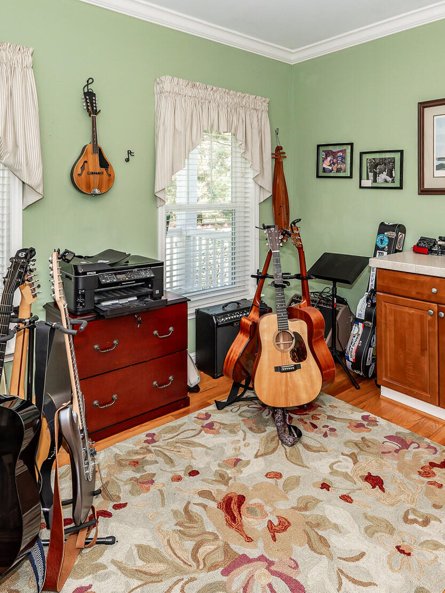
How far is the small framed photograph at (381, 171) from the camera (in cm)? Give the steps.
Edge pixels: (359, 169), (403, 169)
True size: about 36.1 cm
Size in pixels = 403 - 359 = 44 px
Focal length: about 350 px
Depth = focal length * true size / size in pixels = 350 * 36.1 / 44 = 287.2 cm
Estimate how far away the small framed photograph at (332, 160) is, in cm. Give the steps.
Edge pixels: (316, 159), (353, 159)
True size: about 34.8 cm
Size in pixels = 353 - 316 = 37 px
Depth = focal length * true size / size in pixels = 350 * 34.8 / 37 = 329.2 cm
